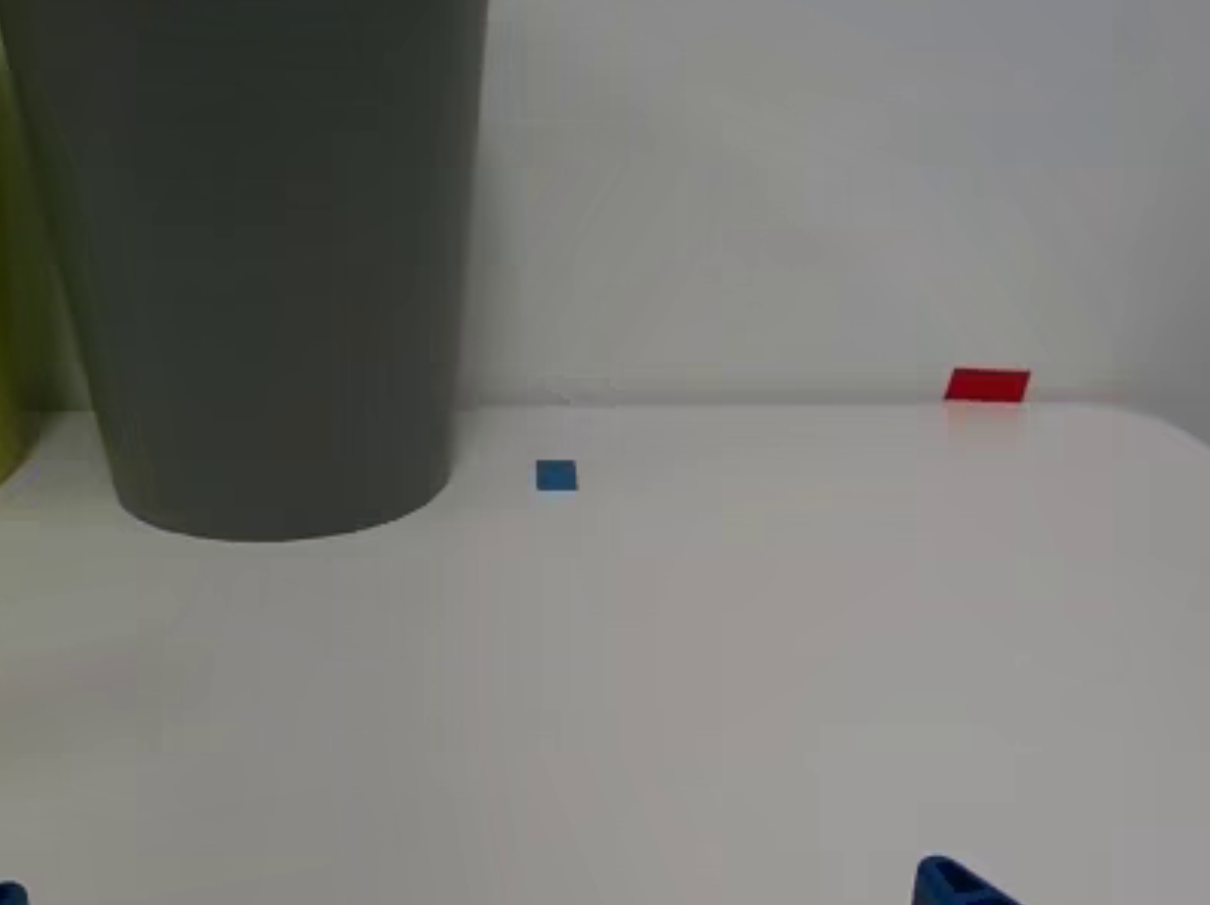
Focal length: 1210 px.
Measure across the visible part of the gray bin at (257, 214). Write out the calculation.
True size ≈ 16.4 cm
Edges: (53, 236), (464, 236)
Apparent size = 464 − 53 = 411 px
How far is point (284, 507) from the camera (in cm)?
49.8
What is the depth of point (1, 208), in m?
0.533
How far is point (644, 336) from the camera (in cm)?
65.5
